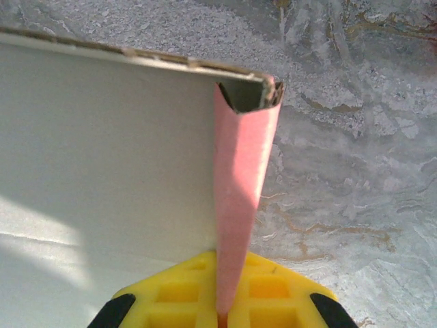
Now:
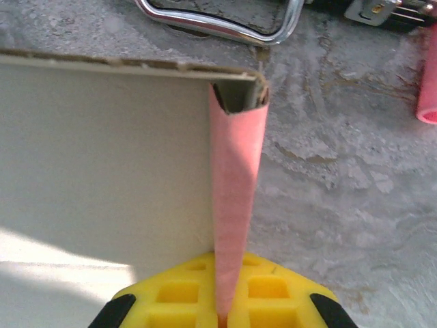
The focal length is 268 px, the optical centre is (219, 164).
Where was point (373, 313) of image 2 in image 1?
[399, 251]
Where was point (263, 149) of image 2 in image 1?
[289, 101]
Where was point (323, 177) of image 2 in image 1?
[350, 126]
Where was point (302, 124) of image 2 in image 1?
[327, 72]
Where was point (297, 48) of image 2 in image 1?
out of view
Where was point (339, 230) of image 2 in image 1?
[366, 177]
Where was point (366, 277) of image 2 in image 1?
[392, 219]
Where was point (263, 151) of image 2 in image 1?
[290, 103]
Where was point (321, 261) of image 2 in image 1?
[351, 206]
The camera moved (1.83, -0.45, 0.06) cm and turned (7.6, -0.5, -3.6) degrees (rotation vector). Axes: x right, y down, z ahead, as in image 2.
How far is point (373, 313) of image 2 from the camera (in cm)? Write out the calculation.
Match in image 1: (399, 251)
Lens distortion: small
With the camera's turn undone = (399, 251) rotated by (-7.6, 0.5, 3.6) degrees = (406, 305)
Parallax in x = 406 - 373 = 33 px
Pixels from centre = 406 - 219 = 187 px
Depth = (focal length * move right - pixels from centre * move ahead) / parallax = (268 * 1.83 - 187 * 0.06) / 33 = (490.44 - 11.22) / 33 = 479.22 / 33 = 14.5 cm
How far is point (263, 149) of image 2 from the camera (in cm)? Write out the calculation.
Match in image 1: (289, 101)
Lens distortion: small
With the camera's turn undone = (289, 101) rotated by (-7.6, 0.5, 3.6) degrees = (293, 142)
Parallax in x = 293 - 263 = 30 px
Pixels from centre = 293 - 219 = 74 px
Depth = (focal length * move right - pixels from centre * move ahead) / parallax = (268 * 1.83 - 74 * 0.06) / 30 = (490.44 - 4.44) / 30 = 486 / 30 = 16.2 cm
